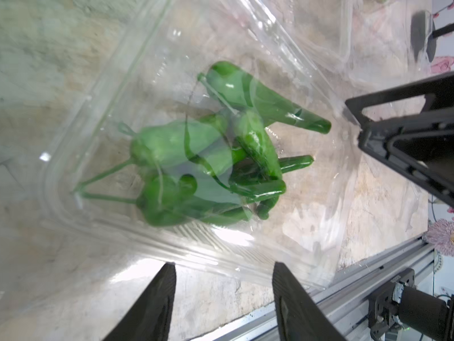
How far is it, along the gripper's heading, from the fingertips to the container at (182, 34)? roughly 0.111 meters
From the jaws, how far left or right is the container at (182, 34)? left by 0.032 meters
